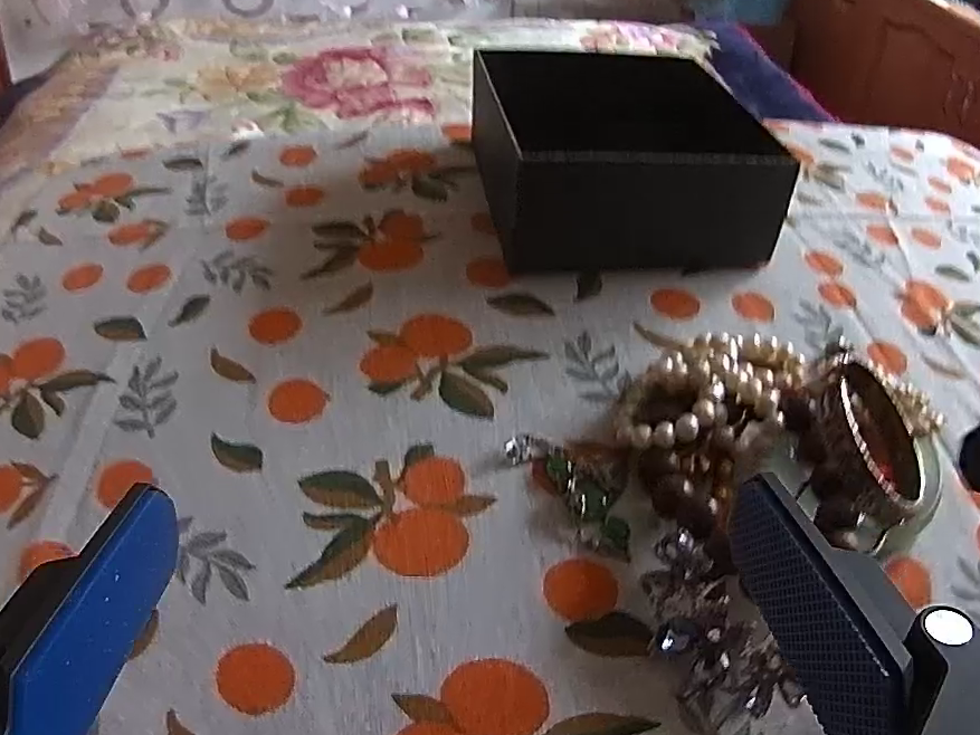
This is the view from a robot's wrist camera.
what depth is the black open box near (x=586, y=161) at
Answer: 0.253 metres
